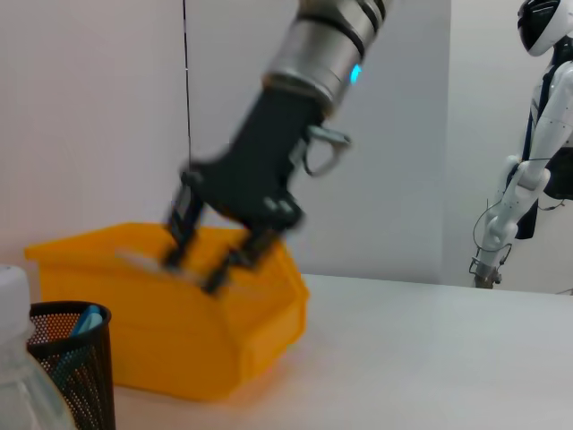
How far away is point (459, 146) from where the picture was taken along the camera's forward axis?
2.243 meters

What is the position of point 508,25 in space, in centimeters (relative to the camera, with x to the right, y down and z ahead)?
(88.3, -74.3, 213.0)

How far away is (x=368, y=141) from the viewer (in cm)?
79.5

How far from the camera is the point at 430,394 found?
451mm

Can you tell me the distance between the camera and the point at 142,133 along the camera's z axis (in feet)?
2.508

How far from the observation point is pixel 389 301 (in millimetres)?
690

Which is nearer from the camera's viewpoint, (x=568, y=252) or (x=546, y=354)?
(x=546, y=354)

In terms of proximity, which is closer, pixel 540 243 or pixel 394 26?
pixel 394 26

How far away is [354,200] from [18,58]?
475 mm

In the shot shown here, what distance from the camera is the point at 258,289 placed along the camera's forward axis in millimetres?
531

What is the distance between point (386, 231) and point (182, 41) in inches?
17.05

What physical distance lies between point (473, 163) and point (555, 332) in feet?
5.767

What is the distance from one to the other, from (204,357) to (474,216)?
6.650 ft

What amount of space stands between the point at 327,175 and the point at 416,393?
42.7 centimetres

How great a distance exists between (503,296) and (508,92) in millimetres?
1683

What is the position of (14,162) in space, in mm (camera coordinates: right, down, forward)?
(-266, -55, 551)

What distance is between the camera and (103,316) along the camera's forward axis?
352 millimetres

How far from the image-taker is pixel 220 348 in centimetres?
42.9

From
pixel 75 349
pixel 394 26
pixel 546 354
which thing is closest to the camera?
pixel 75 349

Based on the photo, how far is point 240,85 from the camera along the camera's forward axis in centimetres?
84.8

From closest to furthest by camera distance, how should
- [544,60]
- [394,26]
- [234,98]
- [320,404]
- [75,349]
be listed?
1. [75,349]
2. [320,404]
3. [394,26]
4. [234,98]
5. [544,60]

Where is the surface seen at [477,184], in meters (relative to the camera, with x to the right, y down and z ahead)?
(0.805, -0.137, 2.244)

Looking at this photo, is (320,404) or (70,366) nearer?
(70,366)
